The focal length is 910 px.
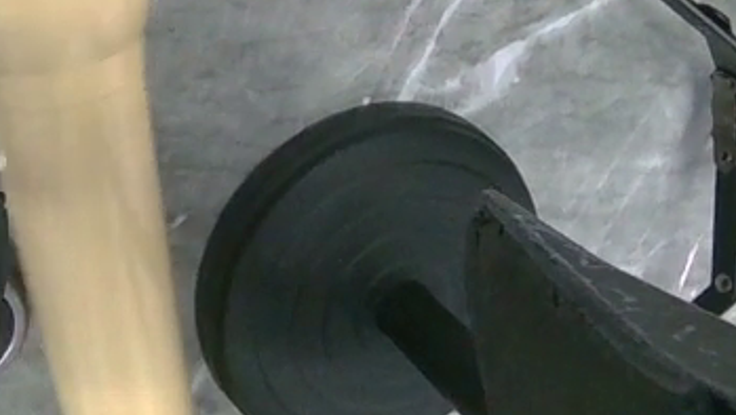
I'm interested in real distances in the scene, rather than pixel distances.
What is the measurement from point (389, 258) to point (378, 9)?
0.233 ft

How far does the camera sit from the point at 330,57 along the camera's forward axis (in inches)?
9.79

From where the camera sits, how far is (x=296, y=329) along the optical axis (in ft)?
0.855

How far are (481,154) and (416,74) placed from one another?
0.101ft

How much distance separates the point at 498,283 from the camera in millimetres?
132

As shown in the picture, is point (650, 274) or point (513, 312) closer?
point (513, 312)

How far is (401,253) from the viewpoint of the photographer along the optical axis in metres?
0.268

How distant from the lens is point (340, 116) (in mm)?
255

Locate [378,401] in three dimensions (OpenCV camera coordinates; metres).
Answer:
(0.002, 0.058, 0.285)

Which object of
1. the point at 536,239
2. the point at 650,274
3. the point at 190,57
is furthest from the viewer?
the point at 650,274

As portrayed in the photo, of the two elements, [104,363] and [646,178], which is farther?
[646,178]

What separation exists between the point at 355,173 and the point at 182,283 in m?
0.057

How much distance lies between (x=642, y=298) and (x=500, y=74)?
183 millimetres

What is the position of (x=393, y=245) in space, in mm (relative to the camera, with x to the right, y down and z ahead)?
(7, 10, 265)

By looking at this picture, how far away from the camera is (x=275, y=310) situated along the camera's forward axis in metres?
0.256

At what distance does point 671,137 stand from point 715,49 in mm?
51

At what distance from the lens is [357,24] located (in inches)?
9.77

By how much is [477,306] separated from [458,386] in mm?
97

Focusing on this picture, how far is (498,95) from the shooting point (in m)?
0.281

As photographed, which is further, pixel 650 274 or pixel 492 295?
pixel 650 274

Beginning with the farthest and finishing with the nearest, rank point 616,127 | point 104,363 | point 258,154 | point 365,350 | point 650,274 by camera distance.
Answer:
point 650,274 > point 616,127 > point 365,350 > point 258,154 > point 104,363

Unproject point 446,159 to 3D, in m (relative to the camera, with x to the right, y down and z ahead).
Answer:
(0.022, -0.014, 0.265)

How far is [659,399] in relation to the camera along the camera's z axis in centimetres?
8.1
